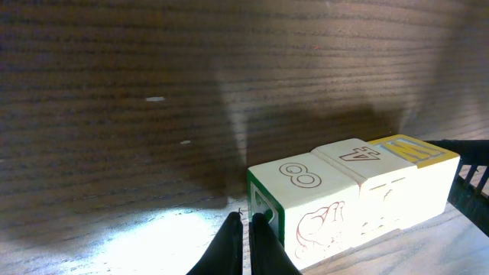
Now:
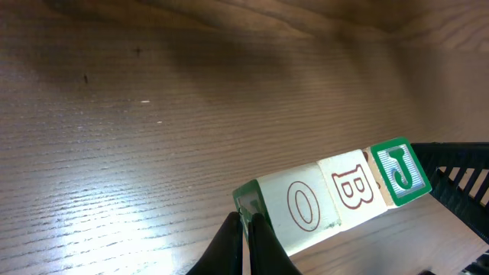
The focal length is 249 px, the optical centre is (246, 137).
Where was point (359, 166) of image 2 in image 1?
moved
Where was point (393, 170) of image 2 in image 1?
moved
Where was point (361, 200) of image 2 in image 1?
moved
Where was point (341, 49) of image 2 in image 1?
out of view
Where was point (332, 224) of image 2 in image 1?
moved
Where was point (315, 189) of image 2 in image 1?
moved
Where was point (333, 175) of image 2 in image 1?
moved
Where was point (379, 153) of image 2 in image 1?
moved
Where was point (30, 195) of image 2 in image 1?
out of view
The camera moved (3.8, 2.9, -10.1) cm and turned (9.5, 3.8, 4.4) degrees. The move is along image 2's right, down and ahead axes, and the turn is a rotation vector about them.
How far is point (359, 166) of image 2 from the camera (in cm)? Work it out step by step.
Match in image 1: it moved, so can't triangulate
Depth by eye ~ 10.5 cm
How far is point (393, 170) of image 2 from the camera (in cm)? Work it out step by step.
Match in image 1: it moved, so can't triangulate
Depth by eye ~ 11.0 cm
